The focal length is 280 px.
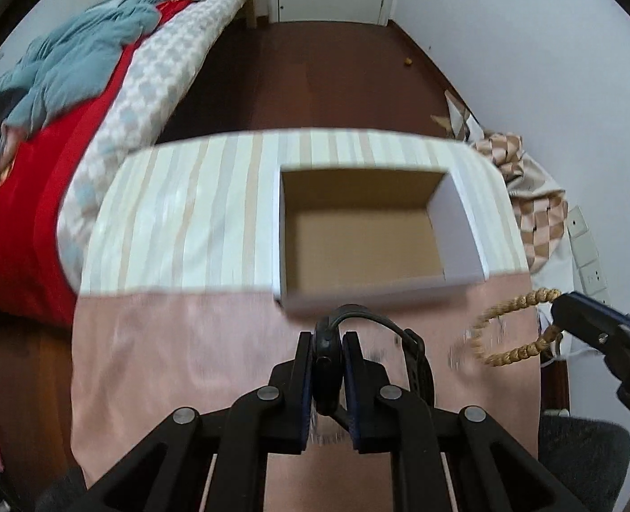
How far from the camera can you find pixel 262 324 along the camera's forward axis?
0.816ft

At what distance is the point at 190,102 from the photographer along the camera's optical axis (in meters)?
1.04

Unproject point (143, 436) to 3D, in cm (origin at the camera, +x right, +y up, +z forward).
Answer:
(-17.7, -17.9, 19.2)

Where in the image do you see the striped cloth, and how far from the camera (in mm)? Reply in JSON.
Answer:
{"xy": [180, 214], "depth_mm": 293}

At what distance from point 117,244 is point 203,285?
140mm

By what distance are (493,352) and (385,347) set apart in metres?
0.13

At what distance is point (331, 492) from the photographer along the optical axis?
0.600ft

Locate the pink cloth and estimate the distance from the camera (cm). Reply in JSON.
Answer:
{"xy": [180, 349], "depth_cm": 23.4}

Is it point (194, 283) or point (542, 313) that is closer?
point (194, 283)

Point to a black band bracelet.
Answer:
(369, 317)

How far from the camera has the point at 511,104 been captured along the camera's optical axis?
28.28 inches

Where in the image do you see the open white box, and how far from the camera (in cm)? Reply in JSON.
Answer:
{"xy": [454, 206], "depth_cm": 24.3}

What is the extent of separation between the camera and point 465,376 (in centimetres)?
22.9

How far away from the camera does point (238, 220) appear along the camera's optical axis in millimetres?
292

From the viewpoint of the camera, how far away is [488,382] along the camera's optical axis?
0.23 metres

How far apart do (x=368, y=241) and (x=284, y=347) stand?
137 millimetres

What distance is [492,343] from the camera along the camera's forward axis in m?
0.24

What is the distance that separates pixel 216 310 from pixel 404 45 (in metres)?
2.02

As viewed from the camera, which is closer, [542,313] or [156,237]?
[156,237]

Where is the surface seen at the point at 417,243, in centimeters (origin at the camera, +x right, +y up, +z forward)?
(11.2, 1.5, 28.6)
